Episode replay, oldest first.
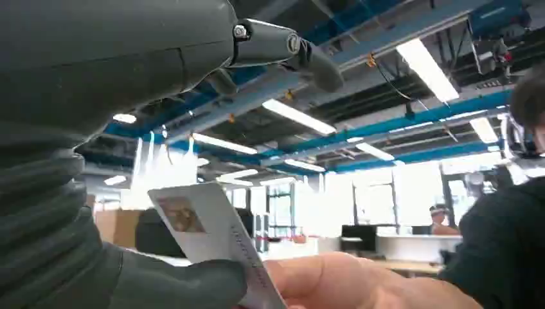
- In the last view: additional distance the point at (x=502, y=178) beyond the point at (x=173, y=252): 87 centimetres
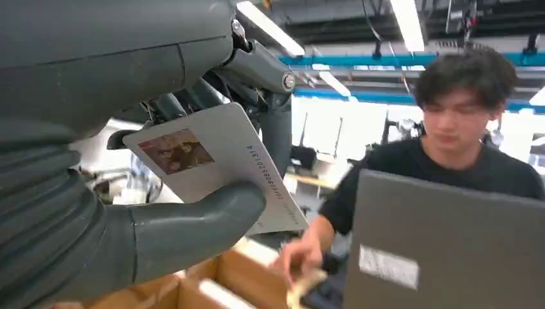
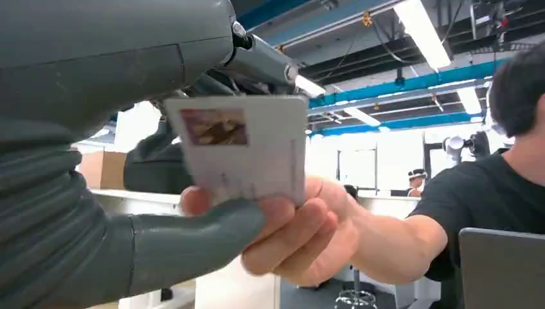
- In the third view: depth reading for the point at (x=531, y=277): 16 centimetres
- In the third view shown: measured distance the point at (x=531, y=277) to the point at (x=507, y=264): 1 centimetre
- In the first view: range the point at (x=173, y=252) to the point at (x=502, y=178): 166 centimetres
